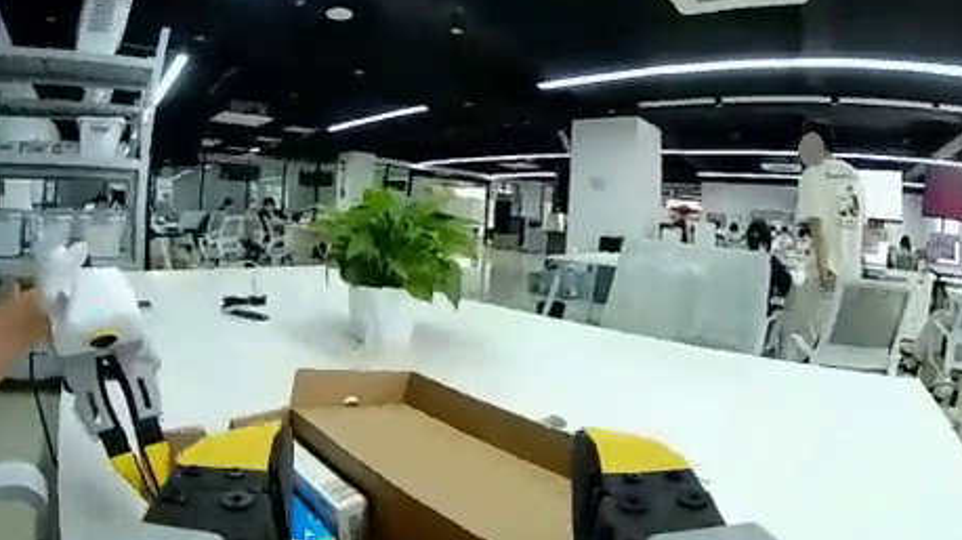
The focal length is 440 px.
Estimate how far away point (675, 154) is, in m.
5.078
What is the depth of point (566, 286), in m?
4.527
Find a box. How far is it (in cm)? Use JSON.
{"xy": [404, 433], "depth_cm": 38.4}
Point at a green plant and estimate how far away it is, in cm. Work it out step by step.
Location: (389, 240)
Edge pixels: (317, 225), (457, 257)
Apparent size = sqrt((457 - 317)**2 + (257 - 225)**2) = 144 px
Real size ~ 30.2 cm
Distance from the camera = focal length * real size / apparent size = 440 * 30.2 / 144 = 92.3 cm
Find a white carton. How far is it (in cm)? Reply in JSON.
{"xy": [332, 499], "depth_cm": 28.0}
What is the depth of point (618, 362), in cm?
81.9
